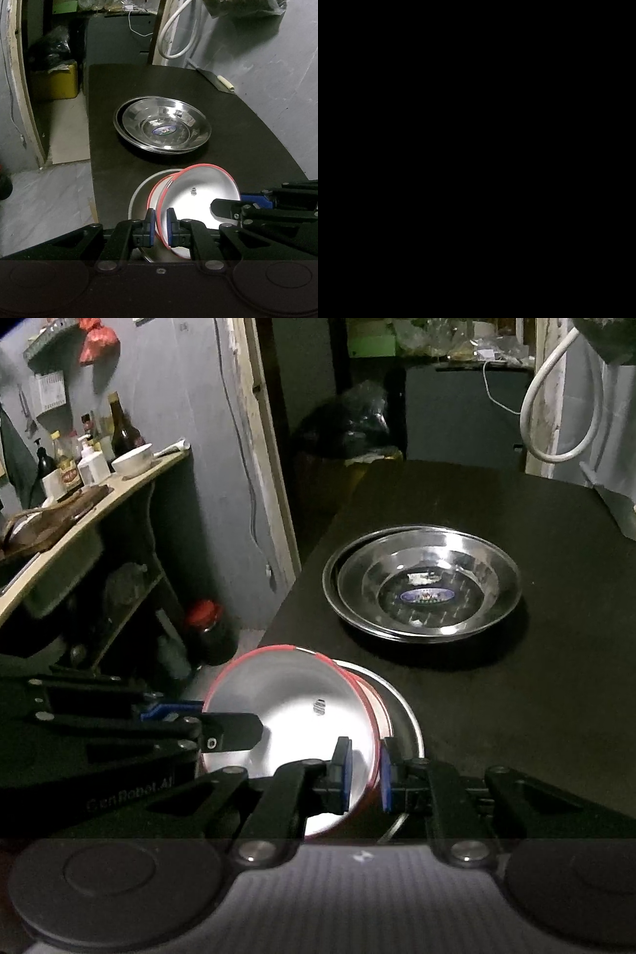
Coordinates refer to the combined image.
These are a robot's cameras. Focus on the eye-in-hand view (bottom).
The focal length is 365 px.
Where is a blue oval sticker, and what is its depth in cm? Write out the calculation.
Location: (425, 595)
Endpoints: (398, 597), (454, 594)
Size in the image = √((454 - 398)² + (597 - 594)²) = 56 px
Real size ≈ 4.9 cm
Distance = focal length × real size / size in the image = 365 × 4.9 / 56 = 31.9 cm
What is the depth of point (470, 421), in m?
0.96
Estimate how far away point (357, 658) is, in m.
0.29
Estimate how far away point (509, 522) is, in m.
0.42
